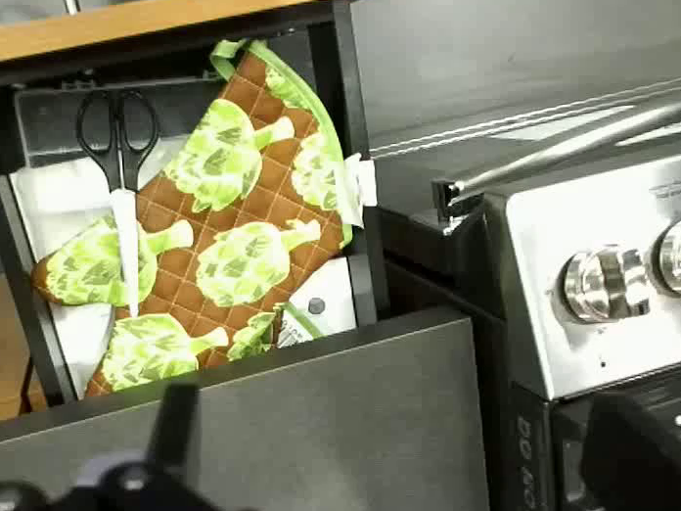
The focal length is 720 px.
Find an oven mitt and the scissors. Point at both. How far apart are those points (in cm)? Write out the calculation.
Oven mitt: pixel (249, 208), depth ≈ 52.6 cm
Scissors: pixel (119, 159), depth ≈ 51.2 cm
Offset in the image plane ≈ 9.8 cm
Depth offset = 52.6 - 51.2 = 1.4 cm
Straight-line distance = sqrt(offset in the image plane^2 + depth offset^2) = sqrt(9.8^2 + 1.4^2) = 9.9 cm
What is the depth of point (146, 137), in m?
0.524
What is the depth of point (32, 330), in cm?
52.1
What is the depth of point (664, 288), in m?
0.457
